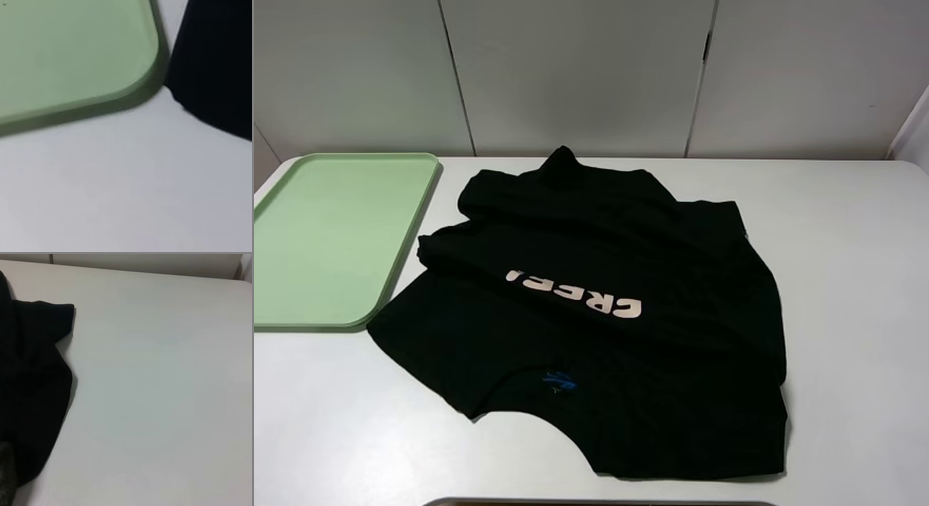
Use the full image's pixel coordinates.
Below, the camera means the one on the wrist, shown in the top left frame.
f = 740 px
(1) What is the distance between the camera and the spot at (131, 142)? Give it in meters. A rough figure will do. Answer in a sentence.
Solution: The camera is separated from the spot at (131, 142) by 0.40 meters.
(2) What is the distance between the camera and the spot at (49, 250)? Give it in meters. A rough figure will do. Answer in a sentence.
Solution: The camera is separated from the spot at (49, 250) by 0.38 meters.
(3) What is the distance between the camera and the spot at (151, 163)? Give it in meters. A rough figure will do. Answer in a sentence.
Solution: The camera is separated from the spot at (151, 163) by 0.39 meters.
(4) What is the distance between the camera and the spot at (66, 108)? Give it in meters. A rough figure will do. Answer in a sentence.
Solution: The camera is separated from the spot at (66, 108) by 0.40 meters.
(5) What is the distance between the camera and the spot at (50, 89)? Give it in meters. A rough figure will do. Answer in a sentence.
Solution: The camera is separated from the spot at (50, 89) by 0.41 meters.
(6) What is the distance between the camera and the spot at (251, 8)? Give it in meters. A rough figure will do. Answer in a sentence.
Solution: The camera is separated from the spot at (251, 8) by 0.42 meters.
